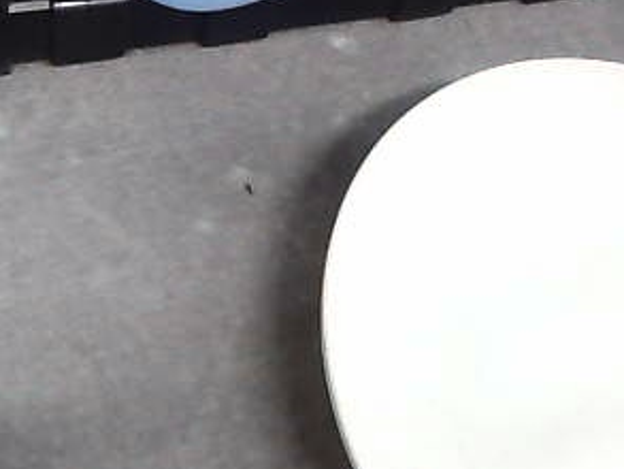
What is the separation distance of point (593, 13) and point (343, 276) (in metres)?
0.17

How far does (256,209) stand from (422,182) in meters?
0.05

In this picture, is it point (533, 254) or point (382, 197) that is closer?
point (382, 197)

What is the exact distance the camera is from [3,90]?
294mm

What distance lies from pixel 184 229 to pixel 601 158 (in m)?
0.15

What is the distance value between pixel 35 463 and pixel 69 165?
9.2 cm

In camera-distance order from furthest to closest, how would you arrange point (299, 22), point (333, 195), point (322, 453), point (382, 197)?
point (299, 22), point (333, 195), point (382, 197), point (322, 453)

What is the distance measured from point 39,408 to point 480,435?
127 millimetres

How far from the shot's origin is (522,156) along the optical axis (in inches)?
13.15

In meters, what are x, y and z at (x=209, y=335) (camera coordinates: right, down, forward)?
(-0.030, 0.029, 0.279)

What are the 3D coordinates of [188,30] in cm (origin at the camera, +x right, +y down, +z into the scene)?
(-4.0, -6.6, 31.8)

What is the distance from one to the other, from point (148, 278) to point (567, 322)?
0.13 metres

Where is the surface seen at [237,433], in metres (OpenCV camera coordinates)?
(-0.021, 0.056, 0.269)

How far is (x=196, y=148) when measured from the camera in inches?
12.09

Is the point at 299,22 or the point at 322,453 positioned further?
the point at 299,22

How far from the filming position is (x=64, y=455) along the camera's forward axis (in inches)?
9.84

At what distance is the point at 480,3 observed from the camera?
37.1 centimetres

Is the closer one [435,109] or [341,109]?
[435,109]

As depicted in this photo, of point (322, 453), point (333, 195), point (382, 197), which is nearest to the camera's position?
point (322, 453)

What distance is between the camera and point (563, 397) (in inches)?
11.93

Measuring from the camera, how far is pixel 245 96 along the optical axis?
322 millimetres

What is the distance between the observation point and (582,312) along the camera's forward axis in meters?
0.32

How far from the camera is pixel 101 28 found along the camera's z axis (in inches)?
11.76
